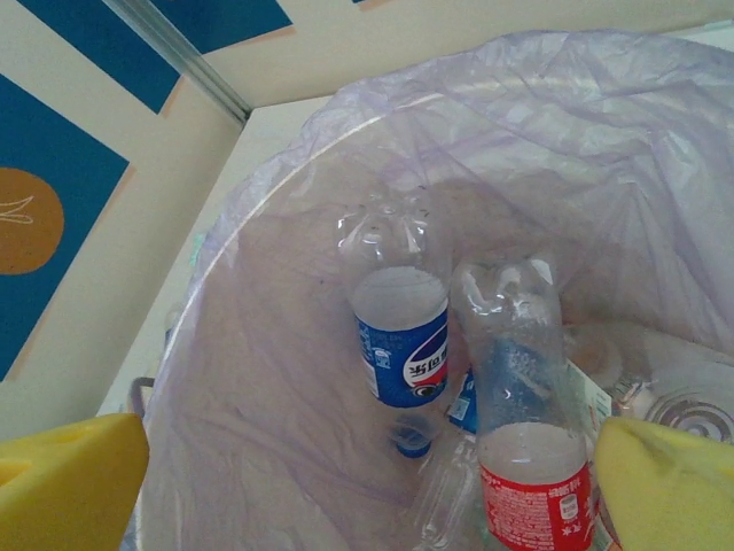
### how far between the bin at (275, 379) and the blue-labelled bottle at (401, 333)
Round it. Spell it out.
eight centimetres

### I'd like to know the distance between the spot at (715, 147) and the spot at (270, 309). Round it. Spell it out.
twenty-two centimetres

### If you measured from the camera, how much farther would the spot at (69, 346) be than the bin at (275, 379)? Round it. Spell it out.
forty-eight centimetres

